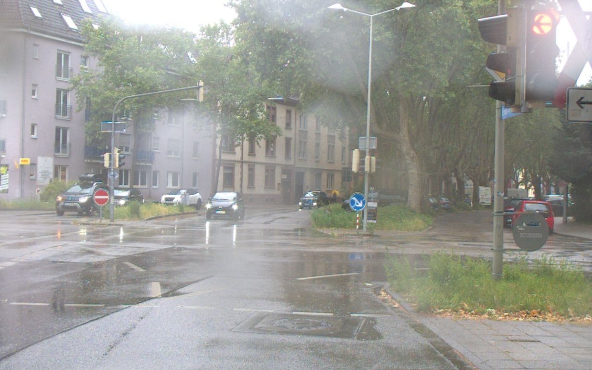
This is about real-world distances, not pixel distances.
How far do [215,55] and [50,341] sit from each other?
58019mm

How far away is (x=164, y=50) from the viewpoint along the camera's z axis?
54697 millimetres

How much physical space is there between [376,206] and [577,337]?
81.2ft

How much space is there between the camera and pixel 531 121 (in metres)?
7.30

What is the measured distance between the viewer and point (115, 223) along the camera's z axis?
96.9ft

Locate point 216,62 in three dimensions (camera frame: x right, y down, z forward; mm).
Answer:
(-6898, -10053, 63666)

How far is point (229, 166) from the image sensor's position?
246ft

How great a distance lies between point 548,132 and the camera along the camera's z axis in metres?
7.21

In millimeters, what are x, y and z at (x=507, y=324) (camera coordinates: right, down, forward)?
(2431, 1532, 8608)

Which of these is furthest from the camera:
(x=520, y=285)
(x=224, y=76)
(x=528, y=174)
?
(x=224, y=76)

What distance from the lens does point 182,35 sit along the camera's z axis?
58.0 m

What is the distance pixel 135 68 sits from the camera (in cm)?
5435

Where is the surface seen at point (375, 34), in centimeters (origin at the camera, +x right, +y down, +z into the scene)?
(347, -625, 3230)

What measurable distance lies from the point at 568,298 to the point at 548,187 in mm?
3031

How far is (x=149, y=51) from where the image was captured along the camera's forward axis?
173ft

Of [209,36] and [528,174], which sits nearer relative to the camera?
[528,174]

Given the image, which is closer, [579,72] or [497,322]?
[579,72]

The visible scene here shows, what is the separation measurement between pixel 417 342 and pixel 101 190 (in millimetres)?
23851

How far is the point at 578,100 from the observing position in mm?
7095

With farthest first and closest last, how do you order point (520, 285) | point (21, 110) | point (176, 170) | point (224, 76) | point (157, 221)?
point (176, 170)
point (224, 76)
point (21, 110)
point (157, 221)
point (520, 285)

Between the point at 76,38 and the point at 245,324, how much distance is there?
52.2 metres

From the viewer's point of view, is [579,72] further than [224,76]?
No

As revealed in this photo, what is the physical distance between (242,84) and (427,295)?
55863mm
